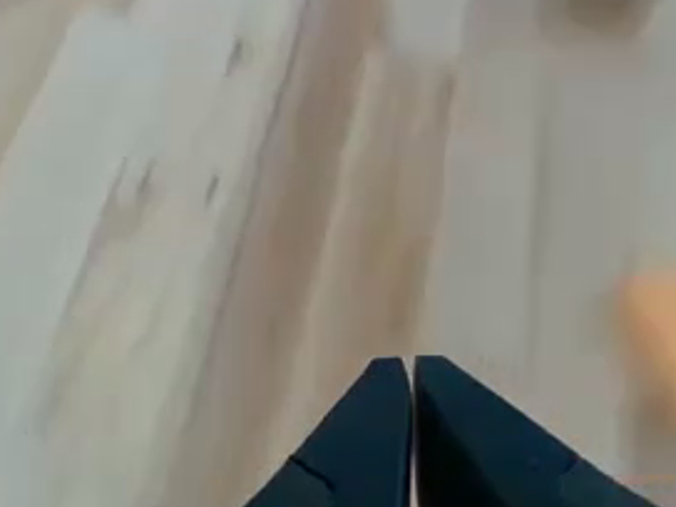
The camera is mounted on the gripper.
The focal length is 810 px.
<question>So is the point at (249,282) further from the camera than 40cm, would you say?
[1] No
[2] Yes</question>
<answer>1</answer>
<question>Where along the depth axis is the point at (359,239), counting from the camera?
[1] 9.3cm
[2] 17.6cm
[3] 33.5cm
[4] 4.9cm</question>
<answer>3</answer>
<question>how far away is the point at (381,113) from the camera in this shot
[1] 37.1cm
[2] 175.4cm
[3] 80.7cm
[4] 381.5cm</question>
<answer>1</answer>
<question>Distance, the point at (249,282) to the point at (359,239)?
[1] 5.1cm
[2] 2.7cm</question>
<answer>1</answer>
